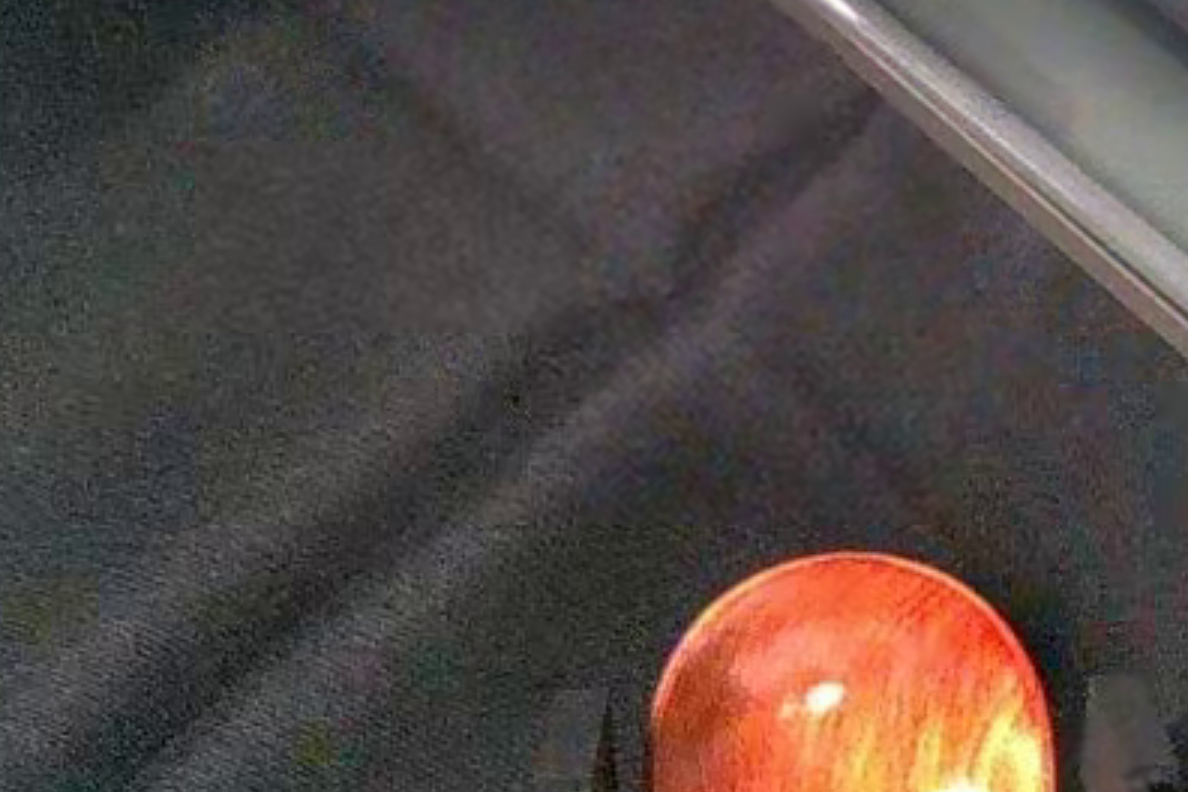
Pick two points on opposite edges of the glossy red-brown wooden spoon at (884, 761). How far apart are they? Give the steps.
True size ≈ 6.0 cm
Endpoints: (651, 777), (1052, 750)
Size in the image = sqrt((1052 - 651)^2 + (777 - 750)^2) = 402 px
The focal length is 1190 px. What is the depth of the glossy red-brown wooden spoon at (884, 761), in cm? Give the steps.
Depth = focal length * true size / size in the image = 1190 * 6.0 / 402 = 17.8 cm
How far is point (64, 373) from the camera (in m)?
0.225
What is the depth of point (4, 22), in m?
0.254
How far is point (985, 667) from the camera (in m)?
0.178
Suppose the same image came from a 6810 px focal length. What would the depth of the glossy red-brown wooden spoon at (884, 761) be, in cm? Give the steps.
Depth = focal length * true size / size in the image = 6810 * 6.0 / 402 = 101.6 cm
